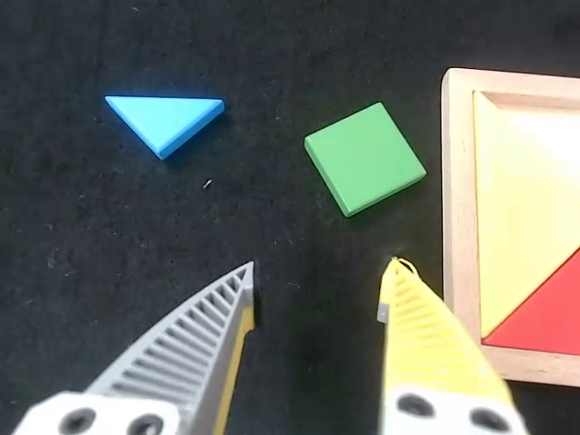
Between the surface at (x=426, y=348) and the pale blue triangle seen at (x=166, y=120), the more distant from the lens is the pale blue triangle seen at (x=166, y=120).
